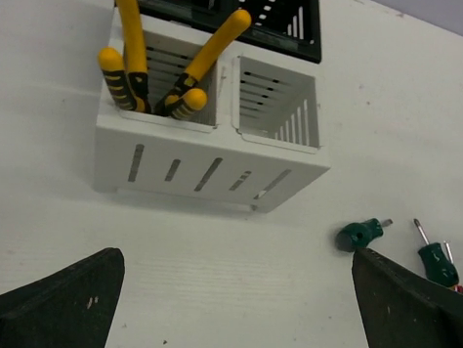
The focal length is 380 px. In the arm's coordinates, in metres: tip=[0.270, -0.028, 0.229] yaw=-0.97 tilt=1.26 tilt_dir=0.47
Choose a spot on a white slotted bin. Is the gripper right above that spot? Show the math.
White slotted bin: at (252, 149)
Going straight down, the gripper lands at: (152, 313)
Error right in the picture ≈ 0.048 m
Error up in the picture ≈ 0.111 m
Picture right, in the arm's axes = (cos(yaw), sin(yaw)) = (cos(-0.97), sin(-0.97)) = (0.565, -0.825)
Picture up, in the arm's axes = (-sin(yaw), cos(yaw)) = (0.825, 0.565)
Move = error right × picture right + error up × picture up = 0.048 × (0.565, -0.825) + 0.111 × (0.825, 0.565) = (0.119, 0.023) m
New position = tip + move = (0.270, -0.028) + (0.119, 0.023) = (0.389, -0.005) m
Length of the move = √(0.119² + 0.023²) = 0.121 m
Lined up (within 0.02 m)? 0.121 ≥ 0.02, so no
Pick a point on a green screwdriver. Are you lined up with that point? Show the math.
Green screwdriver: at (441, 271)
Going straight down, the gripper lands at: (152, 313)
Error right in the picture ≈ 0.343 m
Error up in the picture ≈ 0.058 m
Picture right, in the arm's axes = (cos(yaw), sin(yaw)) = (cos(-0.97), sin(-0.97)) = (0.565, -0.825)
Picture up, in the arm's axes = (-sin(yaw), cos(yaw)) = (0.825, 0.565)
Move = error right × picture right + error up × picture up = 0.343 × (0.565, -0.825) + 0.058 × (0.825, 0.565) = (0.242, -0.250) m
New position = tip + move = (0.270, -0.028) + (0.242, -0.250) = (0.512, -0.278) m
Length of the move = √(0.242² + (-0.250)²) = 0.348 m
Lined up (within 0.02 m)? 0.348 ≥ 0.02, so no
